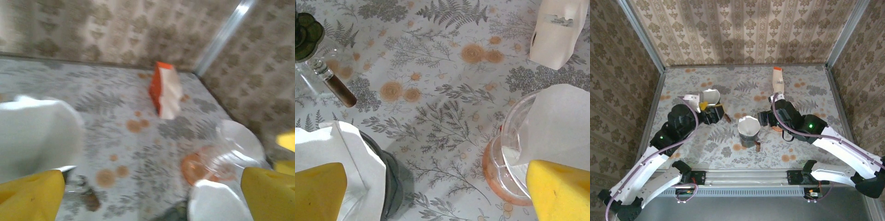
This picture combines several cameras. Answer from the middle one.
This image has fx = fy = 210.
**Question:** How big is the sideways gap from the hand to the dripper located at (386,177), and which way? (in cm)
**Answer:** left 3.8 centimeters

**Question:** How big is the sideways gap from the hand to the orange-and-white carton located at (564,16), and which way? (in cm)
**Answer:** right 19.6 centimeters

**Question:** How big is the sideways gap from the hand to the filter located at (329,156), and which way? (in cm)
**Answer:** left 9.8 centimeters

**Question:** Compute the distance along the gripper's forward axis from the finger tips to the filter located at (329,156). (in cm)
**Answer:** roughly 8.3 centimeters

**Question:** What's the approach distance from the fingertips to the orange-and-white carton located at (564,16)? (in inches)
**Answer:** roughly 10.2 inches

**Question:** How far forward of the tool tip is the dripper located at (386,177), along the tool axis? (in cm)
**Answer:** roughly 5.1 centimeters

